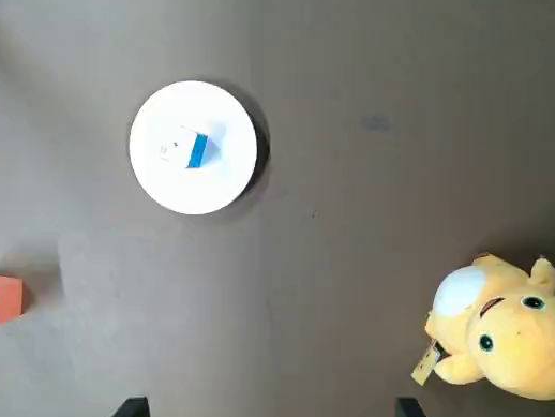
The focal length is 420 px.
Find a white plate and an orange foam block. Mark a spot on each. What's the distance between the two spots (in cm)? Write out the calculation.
White plate: at (201, 107), depth ≈ 58.2 cm
Orange foam block: at (3, 287), depth ≈ 61.5 cm
Gap in the image plane ≈ 39.9 cm
Depth gap = 61.5 − 58.2 = 3.3 cm
Total distance = √(gap in the image plane² + depth gap²) = √(39.9² + 3.3²) = 40.0 cm
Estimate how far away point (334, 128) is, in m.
0.586
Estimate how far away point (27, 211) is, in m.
0.632
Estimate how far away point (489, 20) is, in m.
0.553
